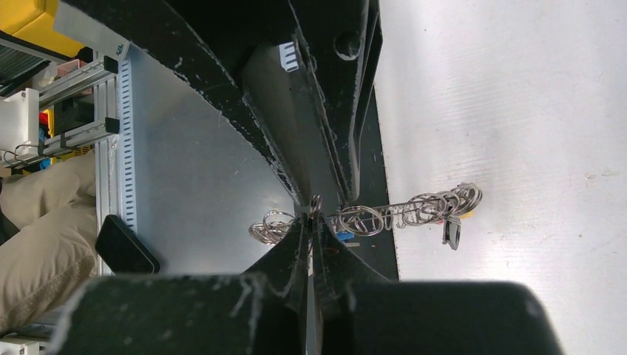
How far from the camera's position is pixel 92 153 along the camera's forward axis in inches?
25.97

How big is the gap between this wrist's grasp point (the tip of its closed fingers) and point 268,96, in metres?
0.061

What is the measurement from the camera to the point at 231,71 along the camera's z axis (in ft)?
0.333

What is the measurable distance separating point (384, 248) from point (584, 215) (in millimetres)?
192

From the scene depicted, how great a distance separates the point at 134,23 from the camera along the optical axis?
0.083 metres

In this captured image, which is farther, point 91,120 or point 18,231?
point 18,231

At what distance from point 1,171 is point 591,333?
3.651ft

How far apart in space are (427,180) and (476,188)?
0.050 metres

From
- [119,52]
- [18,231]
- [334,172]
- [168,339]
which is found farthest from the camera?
[18,231]

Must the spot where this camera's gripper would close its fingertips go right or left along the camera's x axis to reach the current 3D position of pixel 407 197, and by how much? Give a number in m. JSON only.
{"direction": "right", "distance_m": 0.108}

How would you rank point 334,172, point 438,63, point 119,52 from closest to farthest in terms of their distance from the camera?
point 334,172 < point 438,63 < point 119,52

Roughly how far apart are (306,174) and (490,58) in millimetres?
296

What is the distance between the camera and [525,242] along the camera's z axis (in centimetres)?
31.2

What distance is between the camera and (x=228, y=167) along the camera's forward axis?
0.487 metres

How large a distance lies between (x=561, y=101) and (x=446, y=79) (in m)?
0.109

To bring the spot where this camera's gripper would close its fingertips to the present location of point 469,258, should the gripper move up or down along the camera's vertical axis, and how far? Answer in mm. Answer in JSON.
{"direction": "down", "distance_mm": 64}

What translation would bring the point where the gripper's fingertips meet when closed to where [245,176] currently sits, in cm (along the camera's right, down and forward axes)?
(-10.0, -2.3, 32.2)

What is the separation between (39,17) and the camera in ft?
5.649

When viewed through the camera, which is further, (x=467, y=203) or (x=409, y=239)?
(x=409, y=239)

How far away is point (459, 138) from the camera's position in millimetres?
344

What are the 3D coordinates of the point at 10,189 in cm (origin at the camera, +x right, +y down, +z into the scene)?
(-68.3, 2.1, 71.2)

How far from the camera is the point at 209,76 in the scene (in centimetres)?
10.1

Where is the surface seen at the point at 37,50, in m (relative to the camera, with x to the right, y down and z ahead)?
(-1.770, -0.829, 2.024)

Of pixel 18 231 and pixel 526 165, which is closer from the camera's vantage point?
pixel 526 165

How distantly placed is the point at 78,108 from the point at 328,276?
813mm

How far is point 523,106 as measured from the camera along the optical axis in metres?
0.320

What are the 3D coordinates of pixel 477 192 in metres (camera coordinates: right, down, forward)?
(0.170, 0.013, 0.331)
